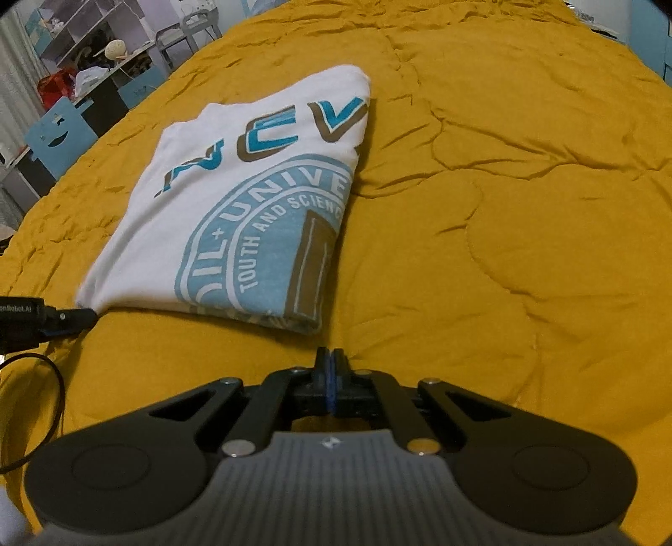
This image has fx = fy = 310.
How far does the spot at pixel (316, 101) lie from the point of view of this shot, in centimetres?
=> 26.0 centimetres
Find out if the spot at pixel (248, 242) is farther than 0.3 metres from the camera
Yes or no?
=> No
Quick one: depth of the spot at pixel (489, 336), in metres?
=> 0.137 metres
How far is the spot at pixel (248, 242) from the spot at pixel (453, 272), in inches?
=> 4.6 inches
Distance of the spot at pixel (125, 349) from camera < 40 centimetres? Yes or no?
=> Yes
